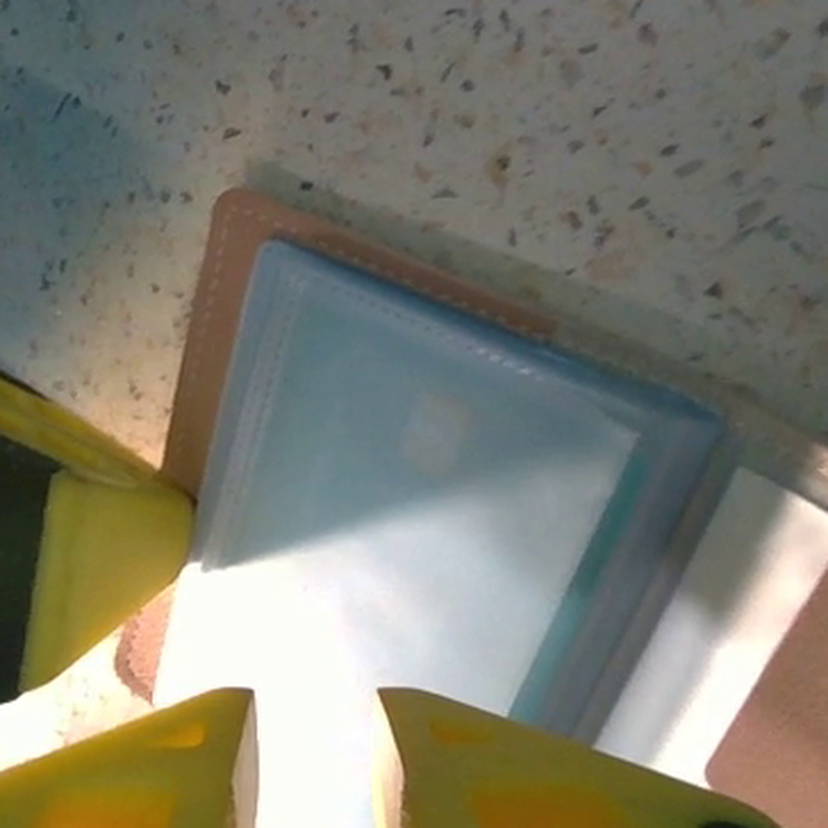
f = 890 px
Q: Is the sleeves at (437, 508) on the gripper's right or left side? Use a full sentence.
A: Measured against the claw, the sleeves lie right.
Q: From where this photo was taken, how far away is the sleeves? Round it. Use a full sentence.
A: The z-distance from the camera to the sleeves is 12 cm.
